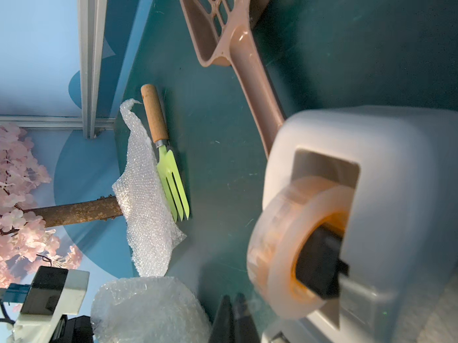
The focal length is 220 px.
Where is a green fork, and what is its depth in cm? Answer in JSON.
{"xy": [167, 166], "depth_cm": 31.0}
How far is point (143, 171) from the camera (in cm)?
44.1
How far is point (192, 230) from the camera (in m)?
0.28
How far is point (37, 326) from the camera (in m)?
0.21
